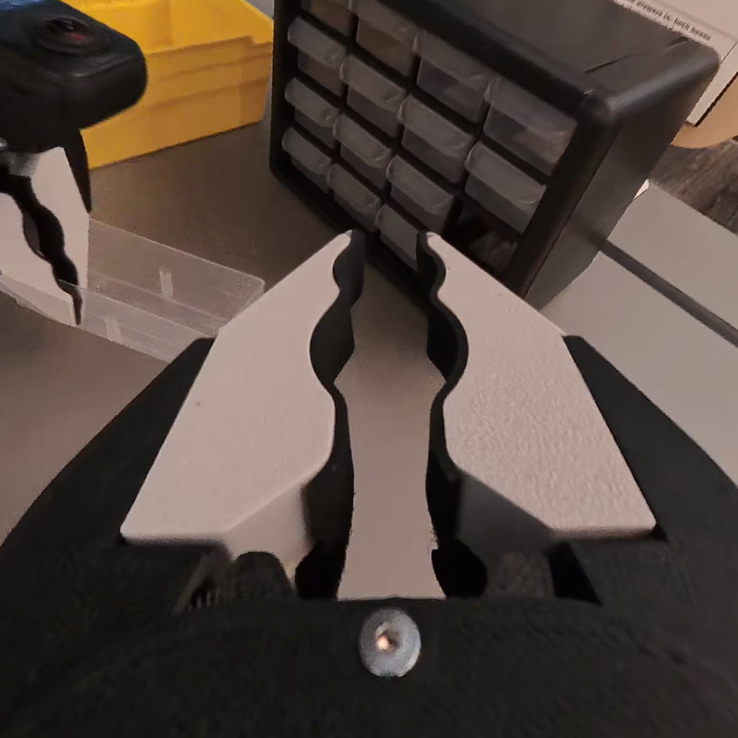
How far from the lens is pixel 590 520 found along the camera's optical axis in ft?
0.223

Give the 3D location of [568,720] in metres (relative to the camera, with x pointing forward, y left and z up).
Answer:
(0.050, -0.018, -0.029)

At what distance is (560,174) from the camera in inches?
10.09

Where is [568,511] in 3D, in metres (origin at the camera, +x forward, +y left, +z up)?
(0.069, -0.026, -0.017)

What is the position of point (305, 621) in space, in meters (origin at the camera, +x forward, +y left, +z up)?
(0.058, 0.006, -0.024)

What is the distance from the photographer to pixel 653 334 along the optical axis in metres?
0.443

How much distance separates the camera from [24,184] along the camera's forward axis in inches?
10.06

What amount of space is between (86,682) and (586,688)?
4.5 cm

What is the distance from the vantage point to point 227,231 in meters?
0.429

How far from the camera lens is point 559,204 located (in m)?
0.269

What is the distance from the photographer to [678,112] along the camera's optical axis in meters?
0.293

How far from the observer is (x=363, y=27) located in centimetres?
30.9

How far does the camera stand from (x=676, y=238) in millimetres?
529
